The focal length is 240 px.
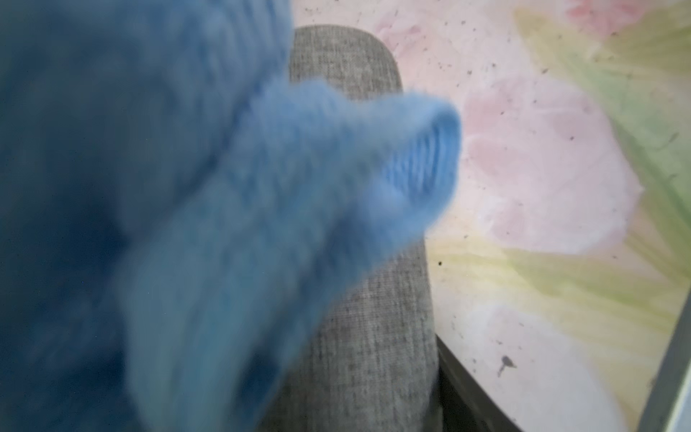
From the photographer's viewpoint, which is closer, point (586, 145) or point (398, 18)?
point (586, 145)

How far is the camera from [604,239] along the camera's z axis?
0.096 meters

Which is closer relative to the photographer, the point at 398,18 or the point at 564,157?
the point at 564,157

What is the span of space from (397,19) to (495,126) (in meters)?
0.070

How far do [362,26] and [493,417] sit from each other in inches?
6.17

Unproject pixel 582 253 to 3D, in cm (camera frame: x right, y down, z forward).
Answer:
(9.6, 1.6, 9.7)

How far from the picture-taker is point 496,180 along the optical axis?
0.105 meters

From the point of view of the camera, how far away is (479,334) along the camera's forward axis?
0.323ft

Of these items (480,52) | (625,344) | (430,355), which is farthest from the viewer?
(480,52)

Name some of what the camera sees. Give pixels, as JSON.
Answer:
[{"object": "blue cloth", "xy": [261, 187]}, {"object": "case", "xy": [374, 337]}]

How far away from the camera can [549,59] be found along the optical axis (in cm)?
10.9

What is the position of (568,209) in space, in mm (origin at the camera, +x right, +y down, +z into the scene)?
(93, -1, 99)

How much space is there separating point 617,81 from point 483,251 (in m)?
0.089

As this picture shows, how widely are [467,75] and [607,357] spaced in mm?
121

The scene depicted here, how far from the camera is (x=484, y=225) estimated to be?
0.340 feet

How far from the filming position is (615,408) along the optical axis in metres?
0.088

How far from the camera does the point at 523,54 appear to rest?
4.35 inches

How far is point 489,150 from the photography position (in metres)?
0.107
